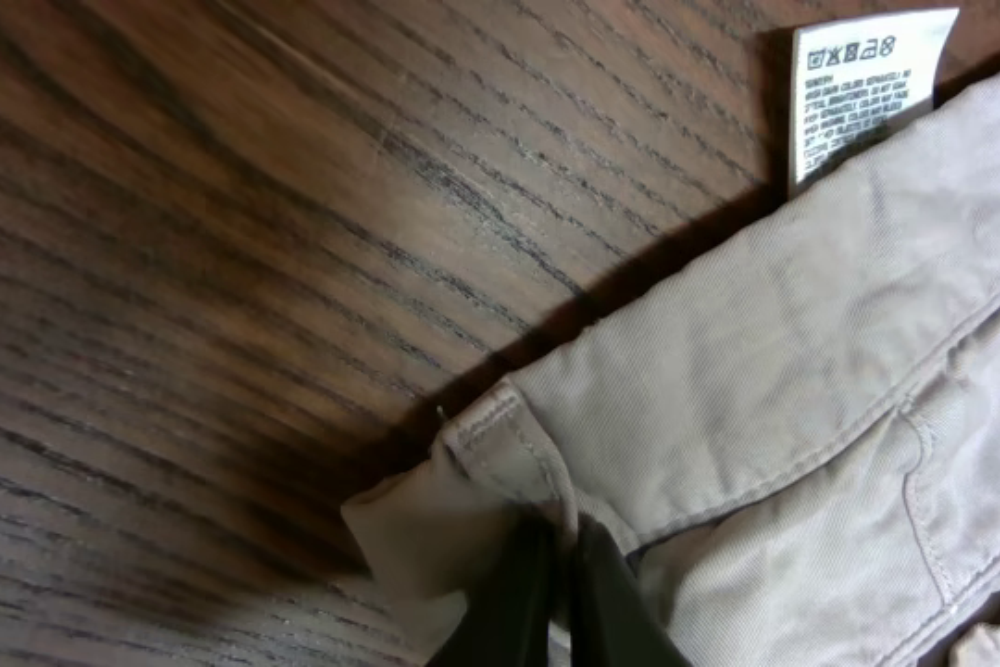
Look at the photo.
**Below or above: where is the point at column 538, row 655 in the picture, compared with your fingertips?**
Below

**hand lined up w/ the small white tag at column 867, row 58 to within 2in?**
Nope

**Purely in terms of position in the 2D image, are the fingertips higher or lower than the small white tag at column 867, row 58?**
Lower

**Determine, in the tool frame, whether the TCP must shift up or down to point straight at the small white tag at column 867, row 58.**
Up

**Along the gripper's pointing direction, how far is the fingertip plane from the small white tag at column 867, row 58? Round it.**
Roughly 0.03m

